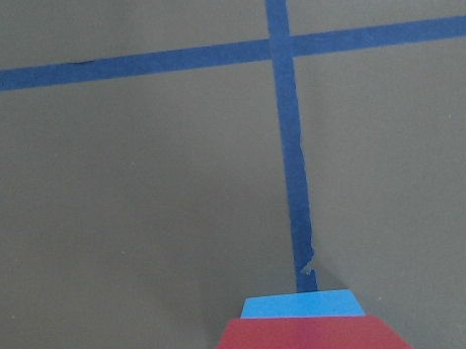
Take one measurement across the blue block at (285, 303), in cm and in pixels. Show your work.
Real size ≈ 5.0 cm
Edges: (244, 305), (357, 302)
Size in the image = √((357 - 244)² + (305 - 302)²) = 113 px
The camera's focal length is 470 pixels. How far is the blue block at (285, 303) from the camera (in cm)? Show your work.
Distance = focal length · real size / size in the image = 470 · 5.0 / 113 = 20.8 cm
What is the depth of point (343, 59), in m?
0.221
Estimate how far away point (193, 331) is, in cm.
22.1
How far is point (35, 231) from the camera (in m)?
0.224
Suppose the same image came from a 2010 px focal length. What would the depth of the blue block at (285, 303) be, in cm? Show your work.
Distance = focal length · real size / size in the image = 2010 · 5.0 / 113 = 88.9 cm
